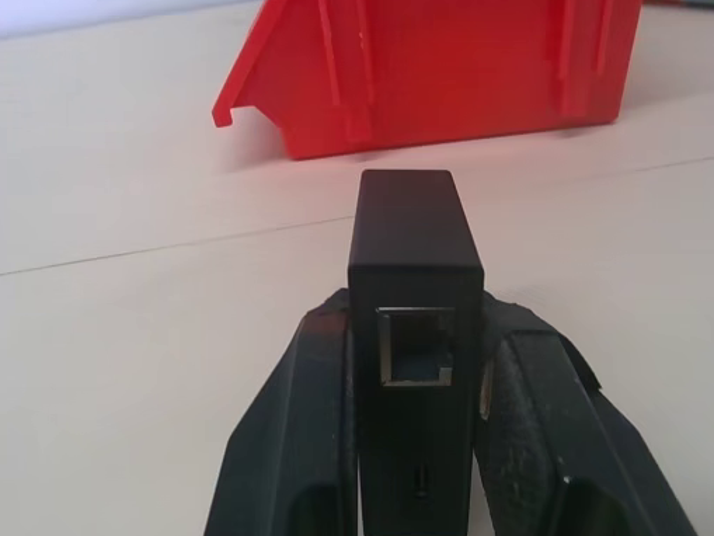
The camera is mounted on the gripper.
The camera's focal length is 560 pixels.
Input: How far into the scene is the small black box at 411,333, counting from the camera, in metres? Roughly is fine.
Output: 0.08 m
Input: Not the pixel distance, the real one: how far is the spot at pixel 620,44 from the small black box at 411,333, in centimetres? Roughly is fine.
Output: 20 cm
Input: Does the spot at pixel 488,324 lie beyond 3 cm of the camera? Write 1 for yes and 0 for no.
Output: 1
